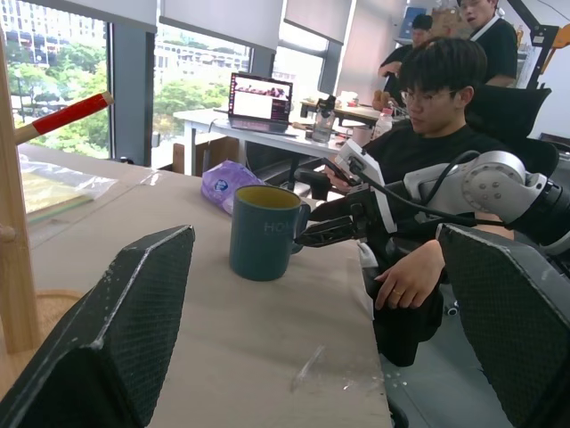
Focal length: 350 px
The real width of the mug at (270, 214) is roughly 7.0cm.
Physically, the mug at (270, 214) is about 10.9cm in length.
